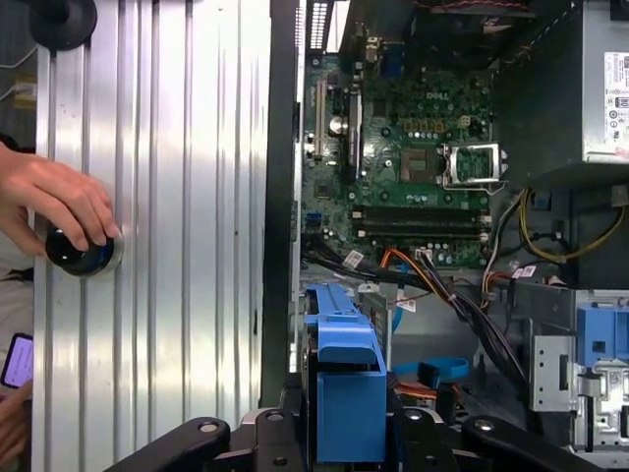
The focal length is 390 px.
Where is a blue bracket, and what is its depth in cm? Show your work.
Pixel: (350, 393)
Endpoints: (318, 375), (385, 370)
Span in the image = √((385 - 318)² + (375 - 370)²) = 67 px
Physical span ≈ 2.0 cm
Distance from the camera = focal length × physical span / span in the image = 390 × 2.0 / 67 = 11.6 cm
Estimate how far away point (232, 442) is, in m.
0.108
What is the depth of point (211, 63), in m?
0.469
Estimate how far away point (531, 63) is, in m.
0.393
